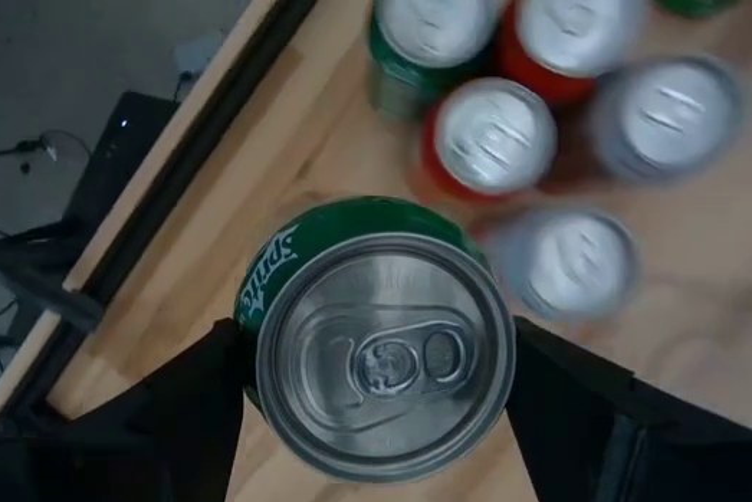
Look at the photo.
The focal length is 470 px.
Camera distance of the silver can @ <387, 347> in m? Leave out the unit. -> 0.096
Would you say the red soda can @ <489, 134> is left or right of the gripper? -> right
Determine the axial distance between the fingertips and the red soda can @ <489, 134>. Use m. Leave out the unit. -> 0.143
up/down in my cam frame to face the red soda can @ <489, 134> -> up
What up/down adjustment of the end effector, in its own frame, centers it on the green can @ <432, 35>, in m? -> 0.083 up
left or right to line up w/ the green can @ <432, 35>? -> right
